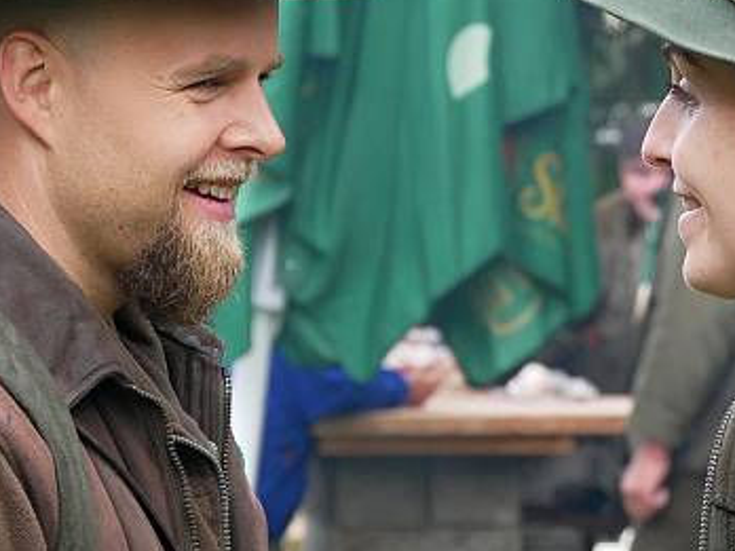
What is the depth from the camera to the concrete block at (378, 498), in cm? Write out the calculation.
Edges: (313, 496), (429, 496)
True size across the view ≈ 31.1 cm
Apparent size = 429 - 313 = 116 px
Focal length ≈ 2290 px
Depth = focal length * true size / apparent size = 2290 * 31.1 / 116 = 614.0 cm
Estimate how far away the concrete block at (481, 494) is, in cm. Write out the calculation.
Edges: (430, 494), (521, 494)
True size across the view ≈ 24.4 cm
Apparent size = 521 - 430 = 91 px
Depth = focal length * true size / apparent size = 2290 * 24.4 / 91 = 614.0 cm
